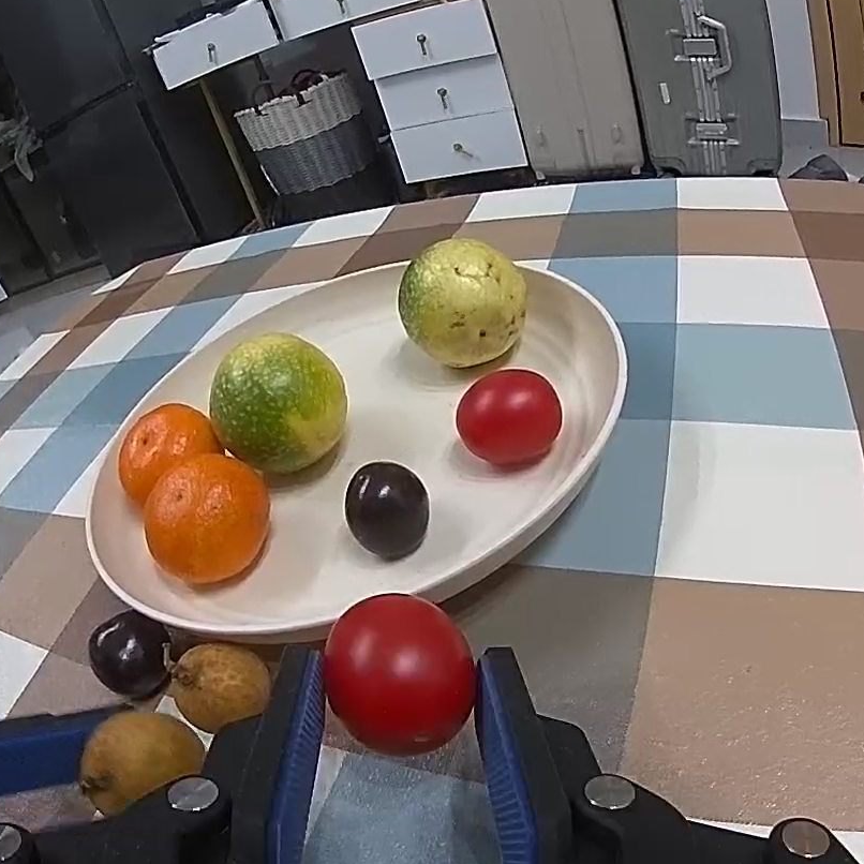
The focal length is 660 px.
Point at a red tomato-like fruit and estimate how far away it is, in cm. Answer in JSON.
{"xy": [398, 667], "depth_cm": 11.2}
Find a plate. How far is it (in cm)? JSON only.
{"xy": [314, 570], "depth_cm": 20.1}
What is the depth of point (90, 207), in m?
1.977
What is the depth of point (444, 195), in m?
1.681
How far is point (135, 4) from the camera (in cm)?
146.2
